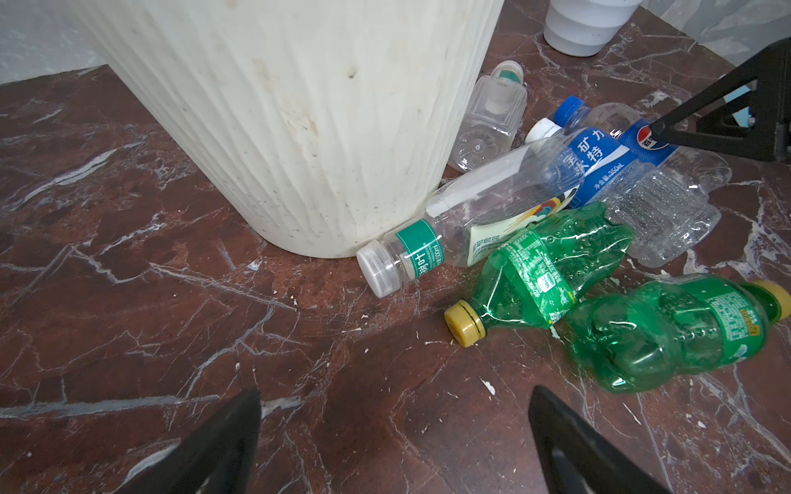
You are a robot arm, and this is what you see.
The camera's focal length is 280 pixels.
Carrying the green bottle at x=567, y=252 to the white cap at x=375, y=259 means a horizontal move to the left in the frame.
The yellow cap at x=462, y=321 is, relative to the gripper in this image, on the right.
